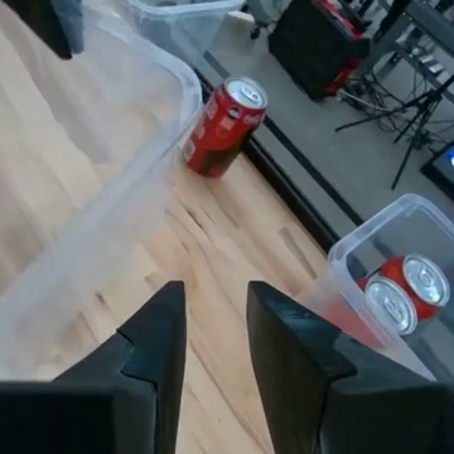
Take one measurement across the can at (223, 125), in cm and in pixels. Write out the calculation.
Real span ≈ 12.9 cm
Endpoints: (194, 171), (254, 80)
Apparent span = √((254 - 194)² + (171 - 80)²) = 109 px
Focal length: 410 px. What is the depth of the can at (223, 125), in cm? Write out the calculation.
Distance = focal length · real span / apparent span = 410 · 12.9 / 109 = 48.5 cm
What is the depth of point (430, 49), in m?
2.570
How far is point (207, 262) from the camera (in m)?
0.470
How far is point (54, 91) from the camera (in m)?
0.530
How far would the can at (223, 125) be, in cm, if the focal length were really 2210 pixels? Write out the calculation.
Distance = focal length · real span / apparent span = 2210 · 12.9 / 109 = 261.6 cm
